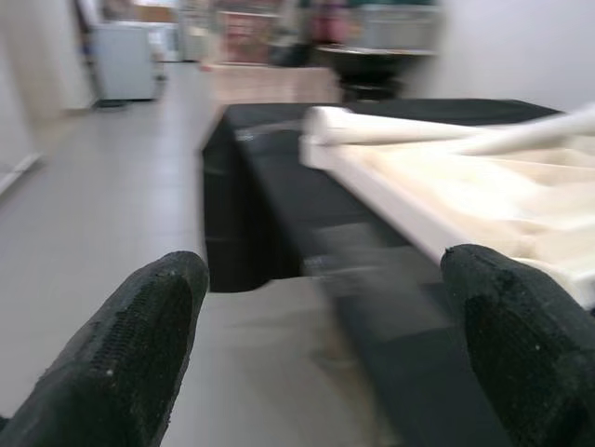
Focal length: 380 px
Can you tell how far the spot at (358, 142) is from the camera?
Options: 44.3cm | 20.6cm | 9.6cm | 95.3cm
44.3cm

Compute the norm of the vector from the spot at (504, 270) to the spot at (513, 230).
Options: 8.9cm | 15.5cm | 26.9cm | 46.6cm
26.9cm

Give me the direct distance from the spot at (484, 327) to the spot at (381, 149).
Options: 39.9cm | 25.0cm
39.9cm

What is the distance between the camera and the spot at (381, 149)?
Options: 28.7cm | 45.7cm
45.7cm

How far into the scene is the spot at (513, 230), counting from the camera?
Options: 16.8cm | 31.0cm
31.0cm

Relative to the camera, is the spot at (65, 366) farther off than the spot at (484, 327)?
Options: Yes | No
No

